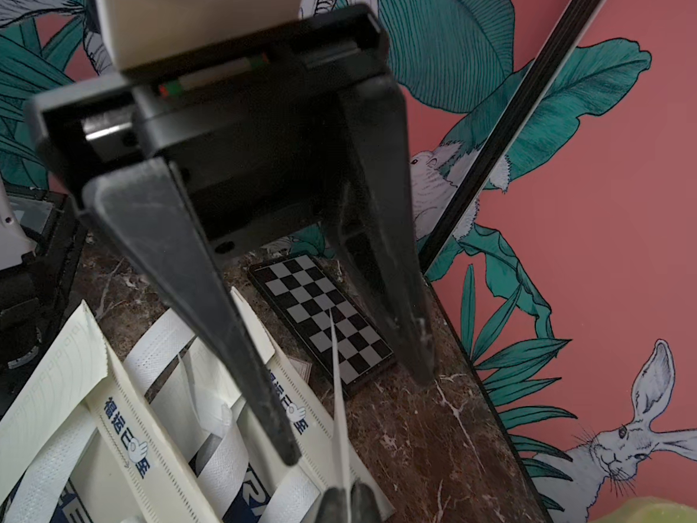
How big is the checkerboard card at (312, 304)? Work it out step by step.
Actual size ≈ 26.4 cm
Edge pixels: (275, 261), (370, 373)
Size in the image = √((370 − 275)² + (373 − 261)²) = 147 px
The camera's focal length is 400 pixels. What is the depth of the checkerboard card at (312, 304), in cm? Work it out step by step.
Depth = focal length × actual size ÷ size in the image = 400 × 26.4 ÷ 147 = 71.8 cm
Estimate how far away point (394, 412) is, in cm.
65.2
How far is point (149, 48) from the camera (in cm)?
9.9
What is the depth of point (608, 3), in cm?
65.8
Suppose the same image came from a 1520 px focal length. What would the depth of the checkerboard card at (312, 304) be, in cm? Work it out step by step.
Depth = focal length × actual size ÷ size in the image = 1520 × 26.4 ÷ 147 = 273.0 cm
